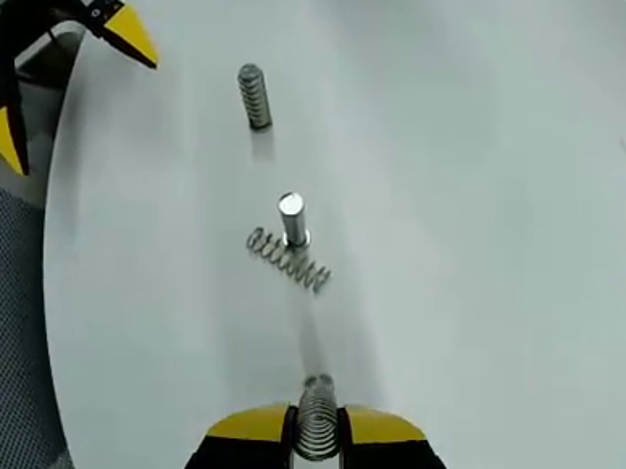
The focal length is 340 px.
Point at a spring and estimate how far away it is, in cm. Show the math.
Pixel: (291, 261)
Opposite edges: (252, 232), (325, 282)
Size in the image = √((325 − 252)² + (282 − 232)²) = 88 px
True size ≈ 5.5 cm
Depth = focal length × true size / size in the image = 340 × 5.5 / 88 = 21.2 cm
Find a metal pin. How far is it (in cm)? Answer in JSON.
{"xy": [252, 79], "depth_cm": 18.1}
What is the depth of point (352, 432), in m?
0.088
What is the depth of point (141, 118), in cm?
24.0
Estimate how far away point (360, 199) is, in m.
0.219
